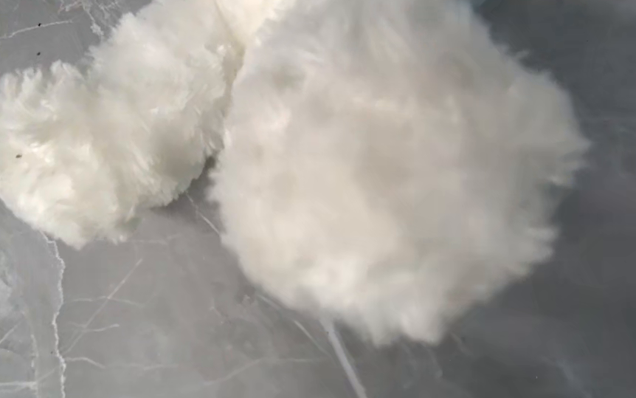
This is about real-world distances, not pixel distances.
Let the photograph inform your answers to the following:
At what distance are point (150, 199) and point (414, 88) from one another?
0.375 feet

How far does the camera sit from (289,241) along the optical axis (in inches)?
3.71

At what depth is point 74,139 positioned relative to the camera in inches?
5.92

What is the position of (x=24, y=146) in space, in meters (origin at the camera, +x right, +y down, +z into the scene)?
(-0.096, -0.016, 0.146)

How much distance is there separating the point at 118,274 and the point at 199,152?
0.246ft

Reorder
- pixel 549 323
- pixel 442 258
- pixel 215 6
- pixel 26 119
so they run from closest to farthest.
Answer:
pixel 442 258 → pixel 26 119 → pixel 215 6 → pixel 549 323

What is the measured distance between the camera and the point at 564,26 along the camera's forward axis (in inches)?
9.94

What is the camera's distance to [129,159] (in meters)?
0.16

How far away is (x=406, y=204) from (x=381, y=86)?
19 mm

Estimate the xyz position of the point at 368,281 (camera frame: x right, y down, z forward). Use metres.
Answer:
(0.008, 0.013, 0.092)

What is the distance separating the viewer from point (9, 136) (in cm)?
14.8

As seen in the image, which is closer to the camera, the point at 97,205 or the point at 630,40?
the point at 97,205

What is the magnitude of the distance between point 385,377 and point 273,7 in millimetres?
132

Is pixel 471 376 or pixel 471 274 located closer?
pixel 471 274

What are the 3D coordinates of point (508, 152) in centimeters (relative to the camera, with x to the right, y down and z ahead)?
(3.0, -0.7, 9.2)

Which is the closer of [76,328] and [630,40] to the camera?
[76,328]

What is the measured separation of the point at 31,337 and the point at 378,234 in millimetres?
190

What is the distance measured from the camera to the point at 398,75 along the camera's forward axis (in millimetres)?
90

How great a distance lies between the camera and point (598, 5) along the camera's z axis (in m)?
0.26

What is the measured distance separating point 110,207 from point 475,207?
0.12 m

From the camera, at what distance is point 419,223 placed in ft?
0.29

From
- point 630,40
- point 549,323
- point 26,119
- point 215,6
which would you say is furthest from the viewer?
point 630,40

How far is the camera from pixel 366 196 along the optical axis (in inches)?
3.45
